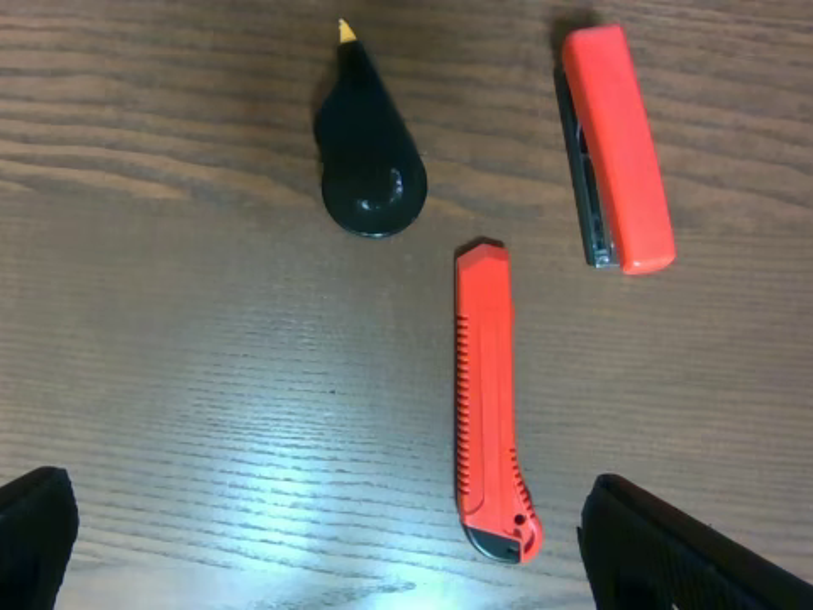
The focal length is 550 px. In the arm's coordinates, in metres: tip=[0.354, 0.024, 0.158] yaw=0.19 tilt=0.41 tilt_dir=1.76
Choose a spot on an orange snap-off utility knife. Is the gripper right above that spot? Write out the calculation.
Orange snap-off utility knife: pixel (500, 519)
Where the gripper would land: (324, 358)
Gap right in the image ~ 0.082 m
Gap up in the image ~ -0.073 m
Image right, in the arm's axes = (cos(yaw), sin(yaw)) = (cos(0.19), sin(0.19)) = (0.982, 0.189)
Image up, in the arm's axes = (-sin(yaw), cos(yaw)) = (-0.189, 0.982)
Move = gap right * image right + gap up * image up = 0.082 * (0.982, 0.189) + (-0.073) * (-0.189, 0.982) = (0.094, -0.056) m
Target = tip + move = (0.354, 0.024) + (0.094, -0.056) = (0.448, -0.032) m
Length of the move = sqrt(0.094**2 + (-0.056)**2) = 0.109 m
Lined up (within 0.02 m)? 0.109 >= 0.02, so no
